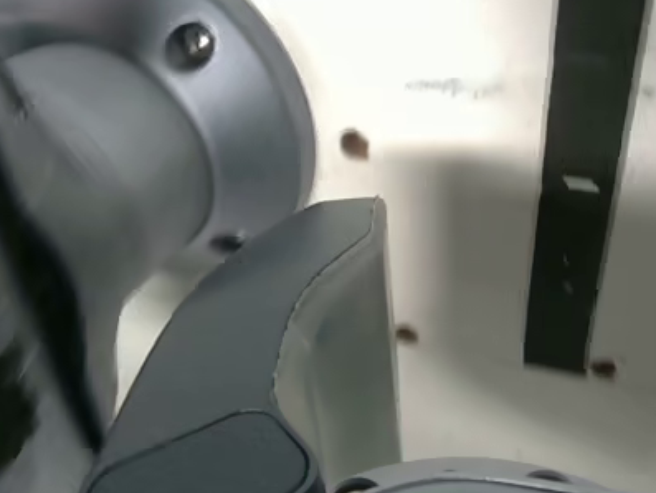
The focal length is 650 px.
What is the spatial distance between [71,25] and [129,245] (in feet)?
0.201

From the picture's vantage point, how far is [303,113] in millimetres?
180

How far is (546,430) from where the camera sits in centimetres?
21.8

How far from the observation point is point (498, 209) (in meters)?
0.177

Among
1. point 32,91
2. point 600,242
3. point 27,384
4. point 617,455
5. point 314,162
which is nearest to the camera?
point 27,384

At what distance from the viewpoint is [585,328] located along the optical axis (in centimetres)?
18.8

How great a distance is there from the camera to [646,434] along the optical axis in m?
0.202

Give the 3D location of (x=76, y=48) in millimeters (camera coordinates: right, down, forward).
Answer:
(-62, -49, 167)

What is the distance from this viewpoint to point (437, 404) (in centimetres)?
23.0

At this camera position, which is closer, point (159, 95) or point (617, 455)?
point (159, 95)

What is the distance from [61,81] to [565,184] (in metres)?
0.126

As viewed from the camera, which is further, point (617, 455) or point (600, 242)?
point (617, 455)

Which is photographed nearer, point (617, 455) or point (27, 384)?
point (27, 384)

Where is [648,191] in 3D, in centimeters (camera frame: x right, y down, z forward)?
(8.2, -1.4, 15.8)

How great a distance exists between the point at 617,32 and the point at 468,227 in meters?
0.066

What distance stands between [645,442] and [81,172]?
0.188 meters

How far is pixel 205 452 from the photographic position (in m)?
0.070

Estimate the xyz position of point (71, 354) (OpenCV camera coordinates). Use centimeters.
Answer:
(-5.3, 2.3, 13.7)

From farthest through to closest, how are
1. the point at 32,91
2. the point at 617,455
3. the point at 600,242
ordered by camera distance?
the point at 617,455, the point at 600,242, the point at 32,91

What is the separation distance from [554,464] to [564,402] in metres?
0.033

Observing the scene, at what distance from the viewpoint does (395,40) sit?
16.2 centimetres

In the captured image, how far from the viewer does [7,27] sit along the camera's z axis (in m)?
0.173

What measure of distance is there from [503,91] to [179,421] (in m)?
0.119
